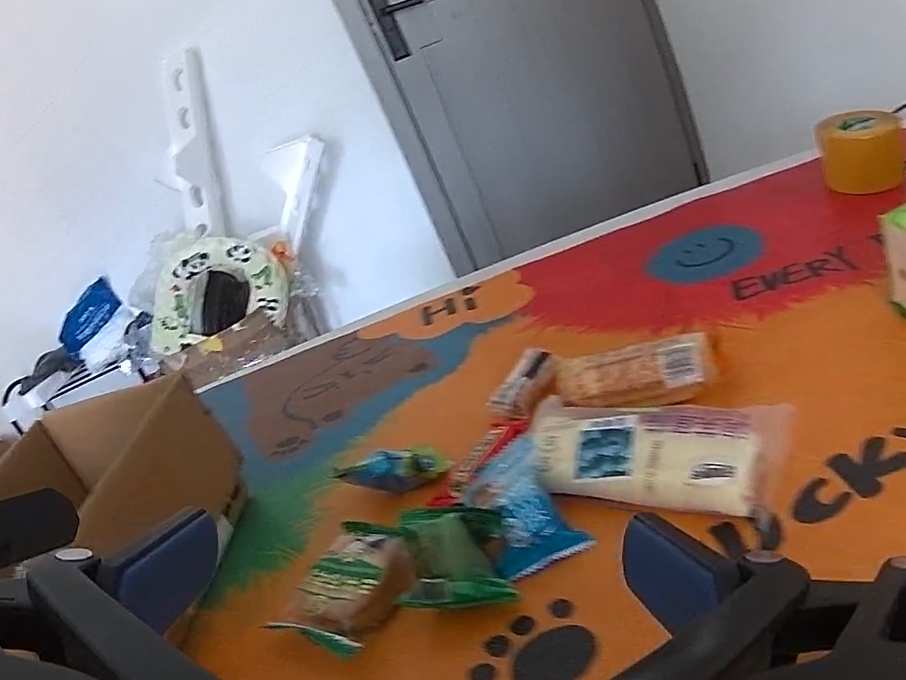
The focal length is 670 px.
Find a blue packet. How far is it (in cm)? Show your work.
Pixel: (504, 483)
Edges: (487, 464), (550, 564)
Size in pixels = √((550 - 487)² + (564 - 464)²) = 118 px
Physical size ≈ 5.4 cm
Distance from the camera = focal length × physical size / size in pixels = 670 × 5.4 / 118 = 30.7 cm
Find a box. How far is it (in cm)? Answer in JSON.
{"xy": [138, 454], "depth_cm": 33.7}
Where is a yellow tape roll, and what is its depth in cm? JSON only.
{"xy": [864, 158], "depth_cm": 42.4}
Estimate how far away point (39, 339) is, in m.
2.14
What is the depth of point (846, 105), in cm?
97.9
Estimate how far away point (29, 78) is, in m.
1.74
